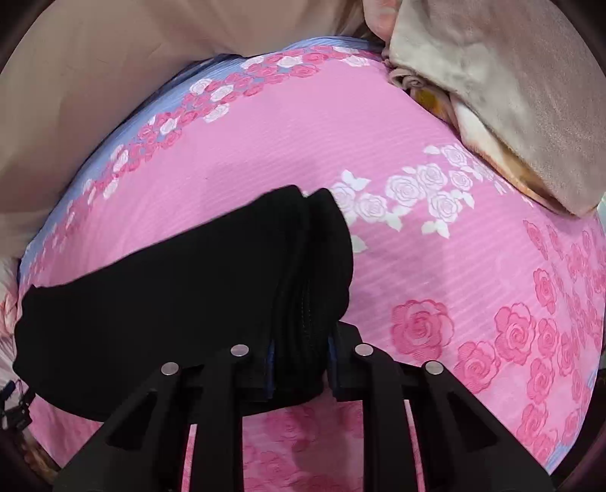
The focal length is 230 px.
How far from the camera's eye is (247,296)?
147 millimetres

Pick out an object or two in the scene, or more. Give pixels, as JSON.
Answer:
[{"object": "beige blanket", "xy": [511, 95]}]

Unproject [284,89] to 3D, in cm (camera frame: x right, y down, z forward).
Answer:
(-2.4, -20.8, 24.2)

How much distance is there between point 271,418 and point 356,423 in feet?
0.166

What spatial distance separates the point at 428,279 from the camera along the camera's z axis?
0.406ft

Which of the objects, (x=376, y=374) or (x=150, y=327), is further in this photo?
(x=150, y=327)

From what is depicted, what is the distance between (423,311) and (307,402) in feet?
0.280

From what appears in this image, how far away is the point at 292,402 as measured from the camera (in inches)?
4.47

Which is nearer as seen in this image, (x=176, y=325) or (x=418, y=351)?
(x=418, y=351)

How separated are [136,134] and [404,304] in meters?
0.481

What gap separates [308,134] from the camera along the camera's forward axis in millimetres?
196

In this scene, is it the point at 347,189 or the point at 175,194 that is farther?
the point at 175,194

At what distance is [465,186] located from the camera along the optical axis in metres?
0.141

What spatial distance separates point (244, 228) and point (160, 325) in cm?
10.4

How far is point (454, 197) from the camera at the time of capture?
0.140 meters

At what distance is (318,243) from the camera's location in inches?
5.43

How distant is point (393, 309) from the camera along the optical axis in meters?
0.123

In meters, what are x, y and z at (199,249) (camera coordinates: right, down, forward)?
(-0.082, -0.002, 0.170)
